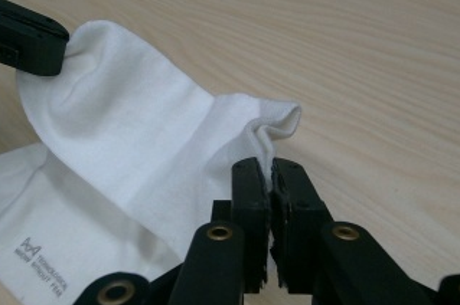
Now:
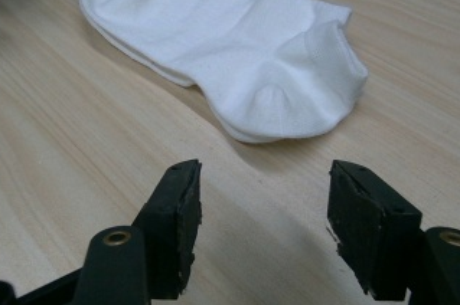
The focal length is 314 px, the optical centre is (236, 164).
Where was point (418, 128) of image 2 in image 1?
hidden
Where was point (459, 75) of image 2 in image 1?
[422, 210]
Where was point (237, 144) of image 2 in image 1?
out of view
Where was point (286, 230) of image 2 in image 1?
out of view
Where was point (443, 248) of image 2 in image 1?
on the gripper
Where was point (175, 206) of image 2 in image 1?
on the gripper
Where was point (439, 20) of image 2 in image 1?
[404, 142]
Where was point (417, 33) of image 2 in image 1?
[383, 160]
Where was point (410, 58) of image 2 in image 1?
[375, 192]
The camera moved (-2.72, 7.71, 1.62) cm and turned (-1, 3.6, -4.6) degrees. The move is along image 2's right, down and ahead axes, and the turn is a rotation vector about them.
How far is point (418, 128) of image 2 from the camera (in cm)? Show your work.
In image 1: hidden, so can't triangulate
Depth ≈ 14.6 cm
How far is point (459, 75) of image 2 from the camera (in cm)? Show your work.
In image 1: (422, 210)
Lens distortion: small
Without the rotation = (422, 210) rotated by (1, -3.6, 4.6) degrees = (392, 216)
Parallax in y = 216 − 75 = 141 px
Pixels from centre = 216 − 164 = 52 px
Depth = (focal length × move down − pixels from centre × move ahead) ÷ parallax = (314 × 7.71 − 52 × 1.62) ÷ 141 = (2420.94 − 84.24) ÷ 141 = 2336.7 ÷ 141 = 16.6 cm
